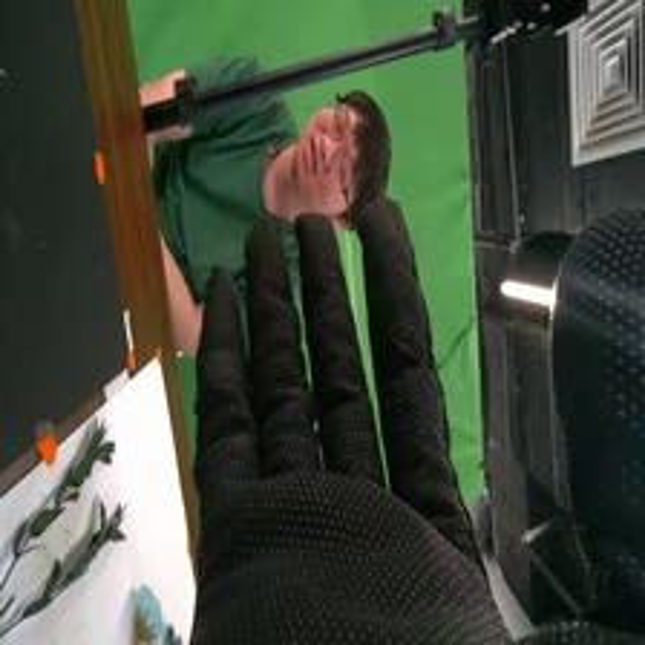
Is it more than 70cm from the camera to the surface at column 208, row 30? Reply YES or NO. YES.
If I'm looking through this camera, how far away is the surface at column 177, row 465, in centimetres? 40.0cm.
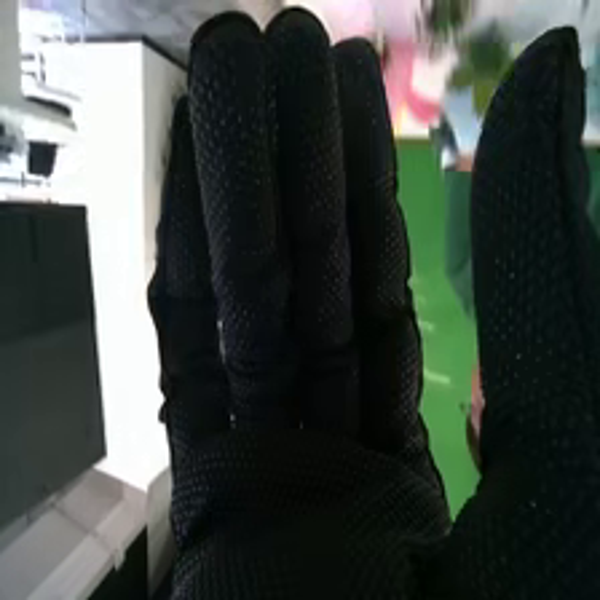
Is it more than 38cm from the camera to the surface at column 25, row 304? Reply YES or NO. YES.
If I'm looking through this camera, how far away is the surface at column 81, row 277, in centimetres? 56.0cm.
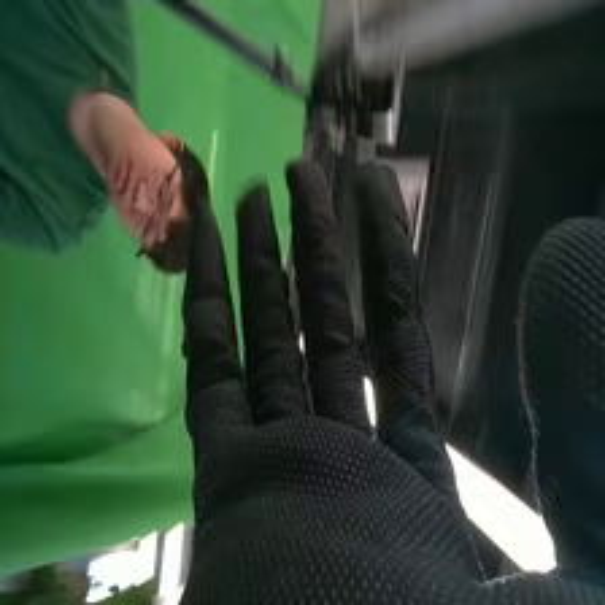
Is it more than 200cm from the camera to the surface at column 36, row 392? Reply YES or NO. NO.
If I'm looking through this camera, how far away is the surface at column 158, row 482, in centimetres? 102.7cm.
